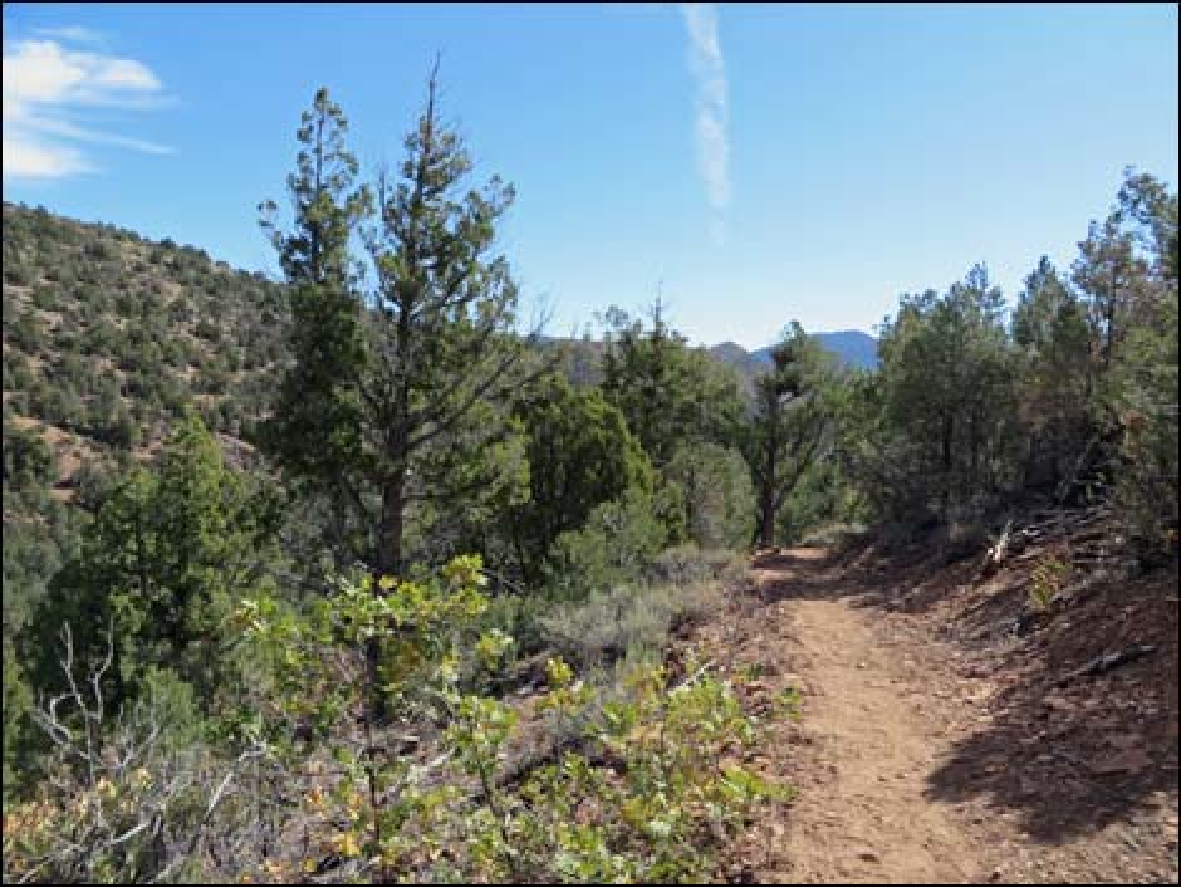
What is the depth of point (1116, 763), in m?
4.709
